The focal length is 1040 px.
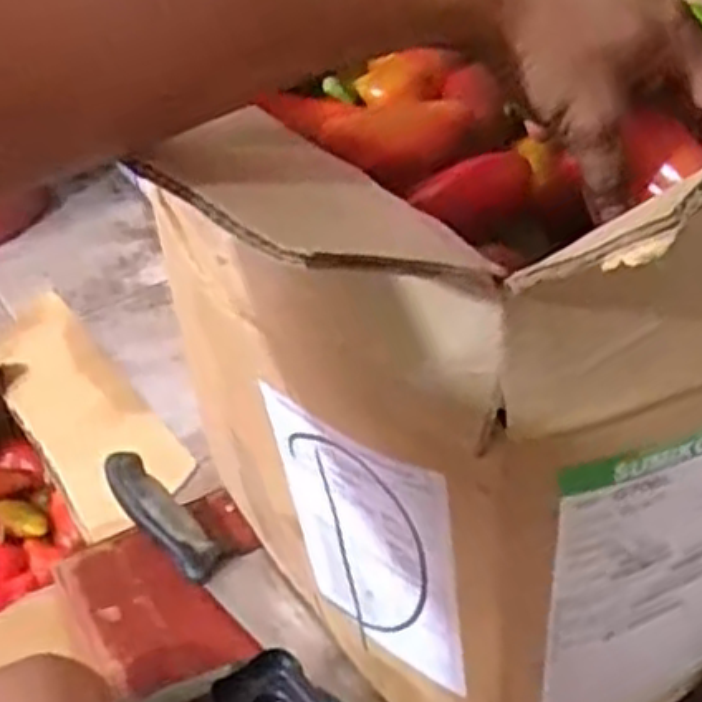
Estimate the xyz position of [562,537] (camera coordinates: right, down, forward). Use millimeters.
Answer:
(84, 74, 406)

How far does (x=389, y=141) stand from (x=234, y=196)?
0.194 metres

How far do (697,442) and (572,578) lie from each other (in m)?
0.077

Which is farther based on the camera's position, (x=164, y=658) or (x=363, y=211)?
(x=164, y=658)

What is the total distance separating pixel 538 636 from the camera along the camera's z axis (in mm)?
443

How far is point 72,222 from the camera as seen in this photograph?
6.248 ft

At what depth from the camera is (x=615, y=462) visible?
1.274ft

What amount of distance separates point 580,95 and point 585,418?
0.420 ft

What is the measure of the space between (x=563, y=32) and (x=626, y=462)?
6.58 inches

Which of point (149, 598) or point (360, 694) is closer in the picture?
point (360, 694)

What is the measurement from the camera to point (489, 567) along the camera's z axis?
43.2 cm

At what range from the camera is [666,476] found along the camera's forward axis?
40.5 centimetres

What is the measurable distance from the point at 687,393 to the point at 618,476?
0.139 feet

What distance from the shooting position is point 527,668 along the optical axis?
458 millimetres

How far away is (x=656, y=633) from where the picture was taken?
47.4cm

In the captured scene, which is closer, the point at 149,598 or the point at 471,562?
the point at 471,562

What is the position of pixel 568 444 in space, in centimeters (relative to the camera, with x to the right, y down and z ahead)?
(7.9, 3.4, 37.5)

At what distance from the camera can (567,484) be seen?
390 millimetres

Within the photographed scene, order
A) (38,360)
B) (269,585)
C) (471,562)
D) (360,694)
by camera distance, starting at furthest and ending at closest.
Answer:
(38,360) > (269,585) > (360,694) > (471,562)

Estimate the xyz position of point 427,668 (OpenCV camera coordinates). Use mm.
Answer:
(37, 154, 501)

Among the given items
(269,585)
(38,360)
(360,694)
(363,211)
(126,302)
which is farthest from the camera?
(126,302)

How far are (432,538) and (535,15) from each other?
214mm

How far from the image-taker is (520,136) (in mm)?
525
